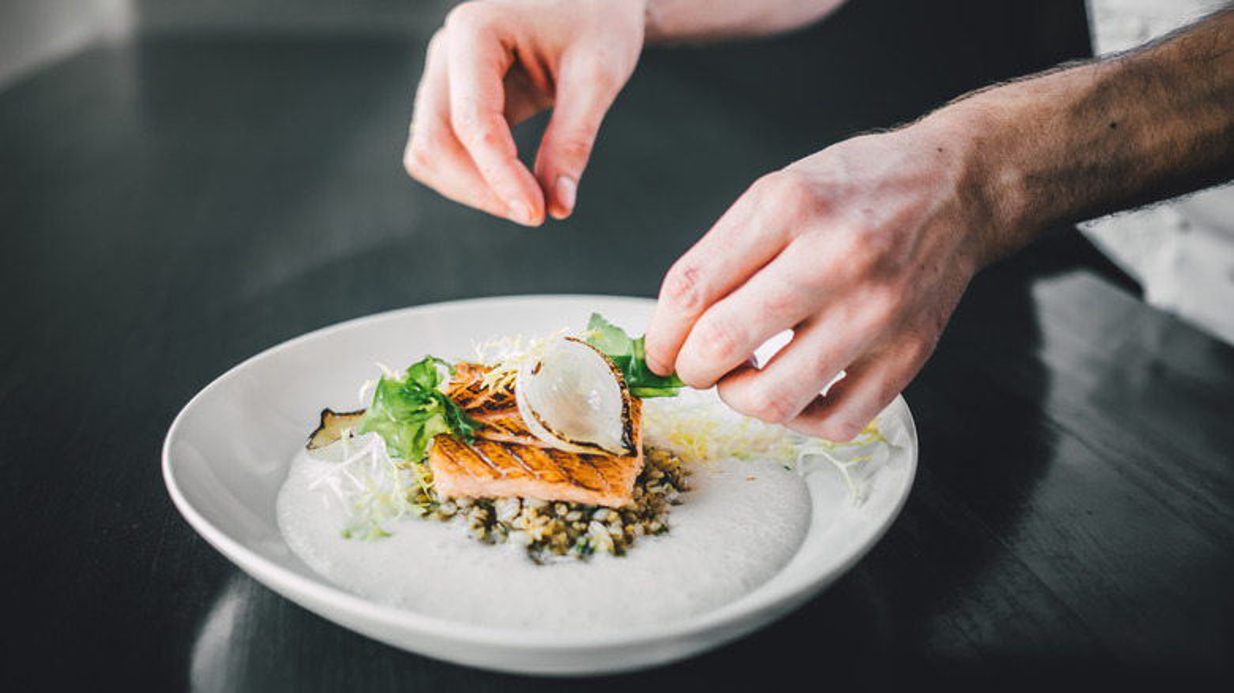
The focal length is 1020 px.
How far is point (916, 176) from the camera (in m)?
0.363
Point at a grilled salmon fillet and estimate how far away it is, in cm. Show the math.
Pixel: (524, 454)
Endpoints: (439, 435), (633, 486)
Size in the image = √((633 − 439)² + (486 − 435)²) = 201 px
Physical size ≈ 7.7 cm
Distance = focal length × physical size ÷ size in the image = 1020 × 7.7 ÷ 201 = 39.1 cm
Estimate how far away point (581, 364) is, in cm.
39.5
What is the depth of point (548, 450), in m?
0.401
